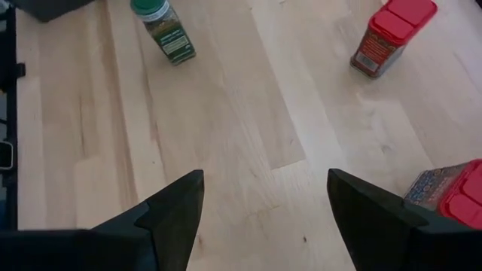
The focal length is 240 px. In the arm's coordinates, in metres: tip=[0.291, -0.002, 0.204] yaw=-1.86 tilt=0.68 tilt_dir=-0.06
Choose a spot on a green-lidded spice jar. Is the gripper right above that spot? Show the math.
Green-lidded spice jar: pixel (154, 11)
Where the gripper would land: (279, 198)
Error right in the image: about -0.133 m
Error up in the image: about 0.208 m
Image right, in the arm's axes = (cos(yaw), sin(yaw)) = (cos(-1.86), sin(-1.86)) = (-0.285, -0.958)
Image up, in the arm's axes = (-sin(yaw), cos(yaw)) = (0.958, -0.285)
Move = error right * image right + error up * image up = -0.133 * (-0.285, -0.958) + 0.208 * (0.958, -0.285) = (0.237, 0.068) m
Goal = tip + move = (0.291, -0.002) + (0.237, 0.068) = (0.528, 0.066) m
Length of the move = sqrt(0.237^2 + 0.068^2) = 0.247 m
Lined up (within 0.02 m)? 0.247 >= 0.02, so no
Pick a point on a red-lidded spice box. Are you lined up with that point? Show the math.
Red-lidded spice box: pixel (404, 15)
Where the gripper would land: (279, 198)
Error right in the image: about 0.145 m
Error up in the image: about 0.189 m
Image right, in the arm's axes = (cos(yaw), sin(yaw)) = (cos(-1.86), sin(-1.86)) = (-0.285, -0.958)
Image up, in the arm's axes = (-sin(yaw), cos(yaw)) = (0.958, -0.285)
Move = error right * image right + error up * image up = 0.145 * (-0.285, -0.958) + 0.189 * (0.958, -0.285) = (0.140, -0.193) m
Goal = tip + move = (0.291, -0.002) + (0.140, -0.193) = (0.431, -0.195) m
Length of the move = sqrt(0.140^2 + (-0.193)^2) = 0.238 m
Lined up (within 0.02 m)? 0.238 >= 0.02, so no
